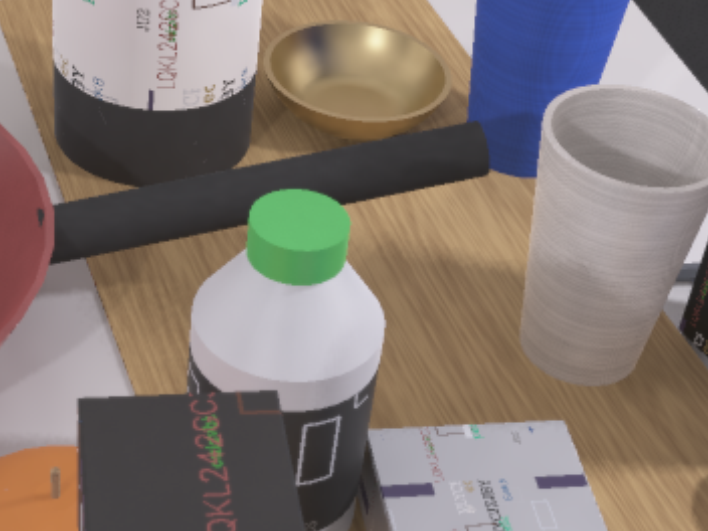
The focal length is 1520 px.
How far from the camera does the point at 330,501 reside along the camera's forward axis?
1.612ft

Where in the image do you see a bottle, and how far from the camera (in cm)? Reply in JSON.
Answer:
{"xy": [298, 346], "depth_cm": 44.8}

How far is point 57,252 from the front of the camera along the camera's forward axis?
56.7 centimetres

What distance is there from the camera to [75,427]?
545 mm

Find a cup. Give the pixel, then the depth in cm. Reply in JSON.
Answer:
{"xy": [612, 226], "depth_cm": 53.3}

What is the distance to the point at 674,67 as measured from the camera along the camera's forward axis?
31.36 inches

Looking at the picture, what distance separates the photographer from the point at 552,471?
51.2 cm

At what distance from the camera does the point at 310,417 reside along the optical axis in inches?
18.09

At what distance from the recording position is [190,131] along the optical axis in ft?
2.116
